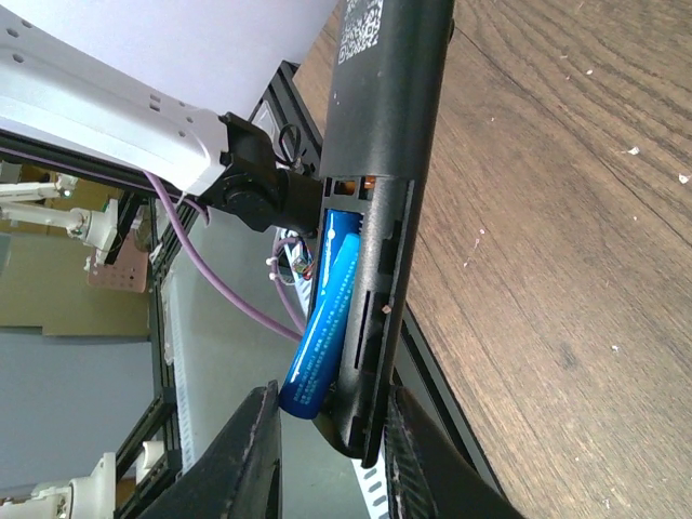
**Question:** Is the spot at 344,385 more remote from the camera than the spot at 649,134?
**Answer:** no

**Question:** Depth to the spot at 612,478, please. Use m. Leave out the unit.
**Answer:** 0.234

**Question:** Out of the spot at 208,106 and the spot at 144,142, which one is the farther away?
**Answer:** spot at 208,106

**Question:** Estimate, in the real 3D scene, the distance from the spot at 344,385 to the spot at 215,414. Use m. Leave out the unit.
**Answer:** 0.582

